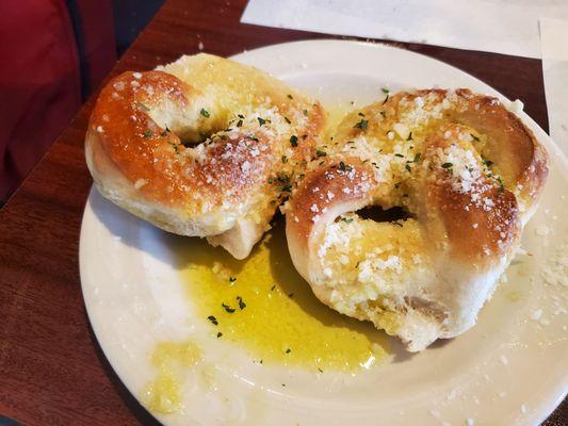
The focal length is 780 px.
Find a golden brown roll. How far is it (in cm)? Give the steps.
Pixel: (438, 207)
Endpoints: (331, 307), (506, 111)
Span in the image = √((506 - 331)² + (307 - 111)²) = 263 px
True span ≈ 9.0 cm
Depth = focal length × true span / span in the image = 780 × 9.0 / 263 = 26.7 cm
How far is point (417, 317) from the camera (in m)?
0.26
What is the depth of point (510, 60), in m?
0.37
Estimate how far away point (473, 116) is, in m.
0.29
